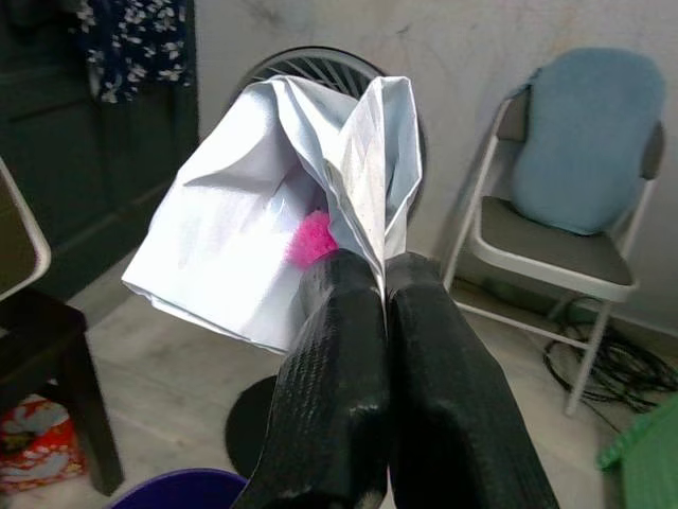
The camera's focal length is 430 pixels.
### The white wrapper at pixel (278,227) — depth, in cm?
Approx. 11.4 cm.

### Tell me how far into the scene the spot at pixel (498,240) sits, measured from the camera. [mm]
Approx. 967 mm.

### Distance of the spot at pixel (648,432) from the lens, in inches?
Approx. 34.5 in.

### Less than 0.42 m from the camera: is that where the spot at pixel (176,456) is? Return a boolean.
False

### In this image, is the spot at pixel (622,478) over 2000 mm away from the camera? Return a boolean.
False

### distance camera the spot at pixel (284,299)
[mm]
Approx. 108 mm.

